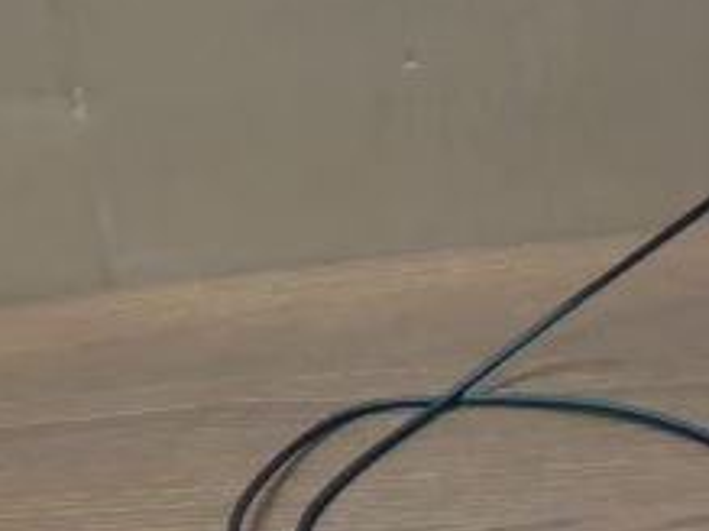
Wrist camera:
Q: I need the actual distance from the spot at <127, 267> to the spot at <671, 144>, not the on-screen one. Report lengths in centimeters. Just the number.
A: 32.3
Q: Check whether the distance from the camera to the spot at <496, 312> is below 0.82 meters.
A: Yep
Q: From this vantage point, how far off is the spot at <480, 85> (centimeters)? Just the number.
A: 60.8
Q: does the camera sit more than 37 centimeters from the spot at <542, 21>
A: Yep
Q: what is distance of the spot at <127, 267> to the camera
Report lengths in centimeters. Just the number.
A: 64.7
